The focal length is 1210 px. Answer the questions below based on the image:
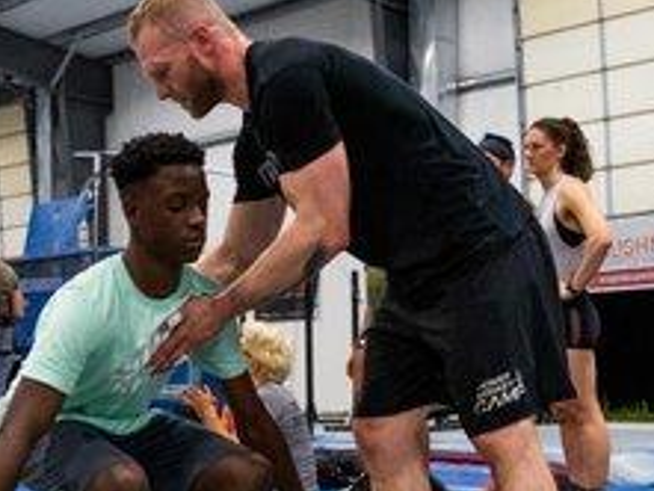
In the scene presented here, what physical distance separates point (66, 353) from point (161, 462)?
0.37 meters

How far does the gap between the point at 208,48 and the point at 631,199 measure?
851 cm

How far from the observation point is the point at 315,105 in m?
1.85

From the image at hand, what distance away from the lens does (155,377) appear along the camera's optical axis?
2031 mm

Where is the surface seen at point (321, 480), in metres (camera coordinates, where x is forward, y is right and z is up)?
(5.09, -0.03, -1.01)

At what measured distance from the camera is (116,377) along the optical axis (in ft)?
6.57

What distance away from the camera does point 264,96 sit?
187 cm

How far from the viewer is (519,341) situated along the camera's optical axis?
1.93 metres

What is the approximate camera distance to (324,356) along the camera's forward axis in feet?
40.2

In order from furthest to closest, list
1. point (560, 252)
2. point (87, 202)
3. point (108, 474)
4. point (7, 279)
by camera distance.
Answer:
1. point (87, 202)
2. point (7, 279)
3. point (560, 252)
4. point (108, 474)

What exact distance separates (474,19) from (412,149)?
31.6 ft

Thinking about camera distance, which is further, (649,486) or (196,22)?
(649,486)

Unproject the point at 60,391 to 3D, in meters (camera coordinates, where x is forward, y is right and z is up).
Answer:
(1.77, -0.39, -0.22)

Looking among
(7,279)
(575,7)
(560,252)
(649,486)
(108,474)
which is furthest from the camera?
(575,7)

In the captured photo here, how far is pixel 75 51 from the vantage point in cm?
1418

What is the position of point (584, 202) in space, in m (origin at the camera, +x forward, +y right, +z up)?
(3.65, 0.77, 0.12)

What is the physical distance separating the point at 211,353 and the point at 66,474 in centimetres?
33

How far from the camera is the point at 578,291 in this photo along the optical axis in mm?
3599

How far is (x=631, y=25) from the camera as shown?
10.0 meters

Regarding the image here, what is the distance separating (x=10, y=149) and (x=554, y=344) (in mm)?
14273

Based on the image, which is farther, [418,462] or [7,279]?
[7,279]

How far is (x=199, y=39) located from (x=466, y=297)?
1.92ft
